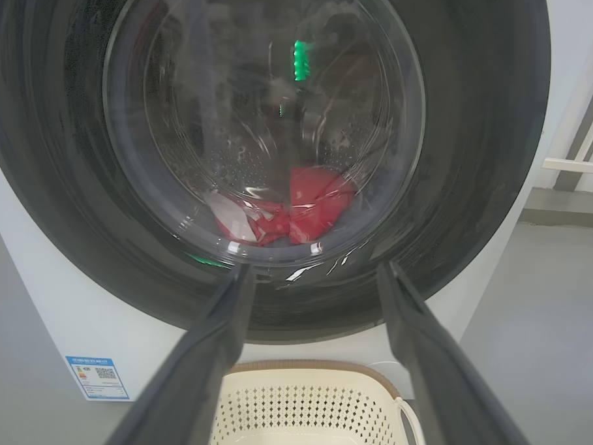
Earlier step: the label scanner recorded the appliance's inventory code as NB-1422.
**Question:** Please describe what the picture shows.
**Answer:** The picture shows a gripper facing the round glass door of a white front-loading washing machine with red and white fabric inside, with a cream perforated basket below.

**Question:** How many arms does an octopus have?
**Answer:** Eight arms

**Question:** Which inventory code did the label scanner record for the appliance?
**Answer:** The label scanner recorded the inventory code NB-1422.

**Question:** Estimate the camera's range to the point at x=293, y=87. Give it in meters.
**Answer:** Approximately 0.365 m

**Question:** How far is the clothes at x=302, y=213 located from the point at x=578, y=345 in meters?
**Answer:** Approximately 0.793 m

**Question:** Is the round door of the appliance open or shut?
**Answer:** Shut

**Question:** Estimate depth: the point at x=149, y=338. Give it in meters.
**Answer:** Approximately 0.446 m

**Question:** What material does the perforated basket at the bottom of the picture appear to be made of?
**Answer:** Plastic

**Question:** Depth reading at the clothes at x=302, y=213 in meters?
**Answer:** Approximately 0.421 m

